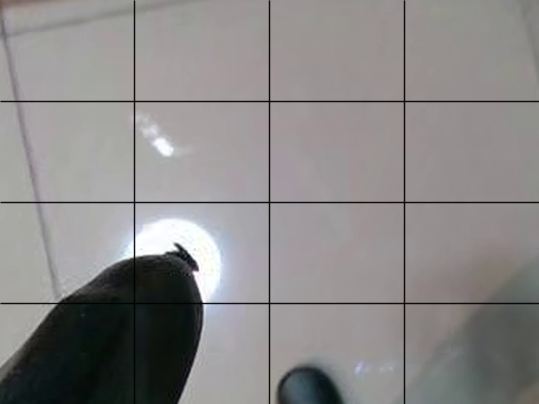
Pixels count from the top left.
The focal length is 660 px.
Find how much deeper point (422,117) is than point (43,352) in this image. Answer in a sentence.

Seen from the camera, point (422,117) lies further off than point (43,352) by about 62.5 centimetres.

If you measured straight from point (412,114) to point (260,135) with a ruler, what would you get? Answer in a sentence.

The segment joining point (412,114) and point (260,135) has a length of 16.5 centimetres.

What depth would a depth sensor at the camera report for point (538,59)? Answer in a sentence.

Seen from the camera, point (538,59) lies at a depth of 71.5 centimetres.

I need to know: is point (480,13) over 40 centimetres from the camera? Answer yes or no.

yes

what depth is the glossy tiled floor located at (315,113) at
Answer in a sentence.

Seen from the camera, the glossy tiled floor located at (315,113) lies at a depth of 70.1 centimetres.

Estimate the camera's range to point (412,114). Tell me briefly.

The distance between the lens and point (412,114) is 69.8 centimetres.

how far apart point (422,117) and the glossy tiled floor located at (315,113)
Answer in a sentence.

Taking depth into account, point (422,117) and the glossy tiled floor located at (315,113) are 11.6 centimetres apart.

